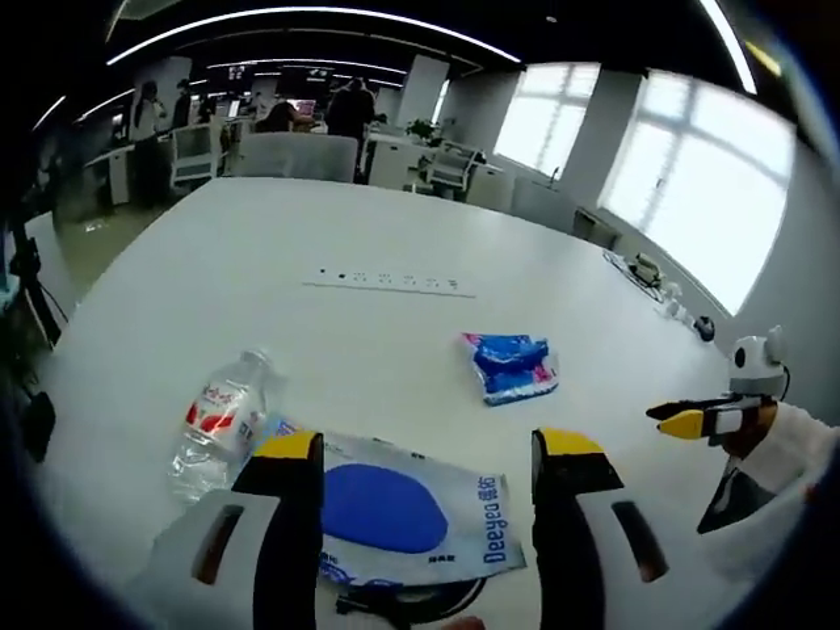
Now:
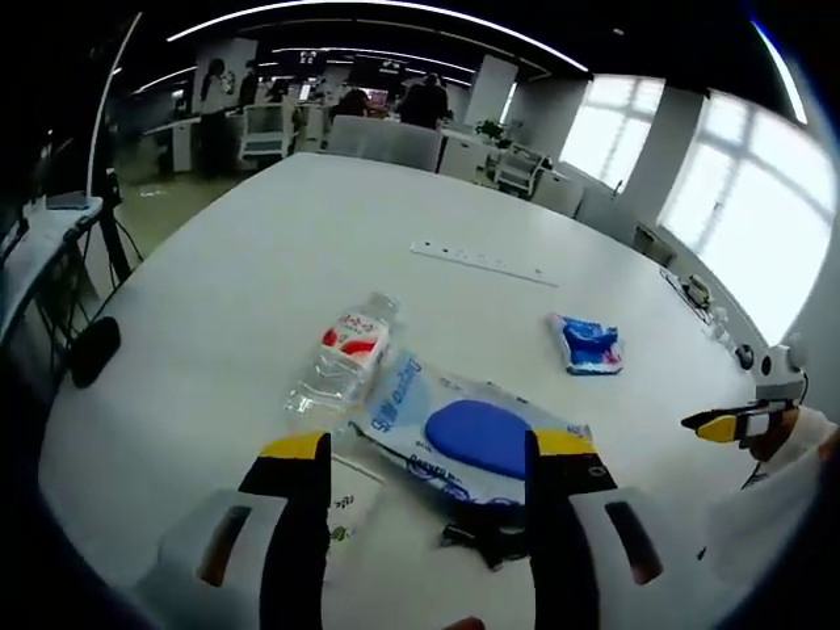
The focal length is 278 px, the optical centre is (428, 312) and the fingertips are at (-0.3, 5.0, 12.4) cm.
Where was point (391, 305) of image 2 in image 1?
[261, 363]
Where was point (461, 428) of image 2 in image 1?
[343, 500]
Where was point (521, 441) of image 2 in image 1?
[413, 507]
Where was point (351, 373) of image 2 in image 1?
[213, 452]
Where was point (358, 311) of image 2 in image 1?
[227, 374]
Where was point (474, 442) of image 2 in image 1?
[356, 516]
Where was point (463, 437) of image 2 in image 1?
[345, 511]
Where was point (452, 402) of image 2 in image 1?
[330, 469]
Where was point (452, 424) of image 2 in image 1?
[333, 496]
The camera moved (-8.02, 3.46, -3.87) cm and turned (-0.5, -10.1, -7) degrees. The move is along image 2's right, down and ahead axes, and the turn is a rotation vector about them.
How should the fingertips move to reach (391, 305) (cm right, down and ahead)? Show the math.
In image 1: (261, 363)
Lens distortion: too large to triangulate
Estimated depth ~ 27.8 cm
Right of the camera = (x - centre x) * depth / focal length = (391 - 428) * 27.8 / 278 = -3.7 cm
Down from the camera = (y - centre y) * depth / focal length = (305 - 312) * 27.8 / 278 = -0.7 cm
Offset = (right, down, depth) - fingertips = (-3.7, -0.7, 27.8) - (-0.3, 5.0, 12.4) = (-3.4, -5.7, 15.4) cm
Is that point where the fingertips would close? no
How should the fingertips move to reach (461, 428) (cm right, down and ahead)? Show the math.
In image 1: (343, 500)
Lens distortion: too large to triangulate
Estimated depth ~ 21.1 cm
Right of the camera ~ 2.7 cm
Down from the camera ~ 9.5 cm
Offset = (right, down, depth) - fingertips = (2.7, 9.5, 21.1) - (-0.3, 5.0, 12.4) = (3.0, 4.5, 8.7) cm
Is that point where the fingertips would close? no
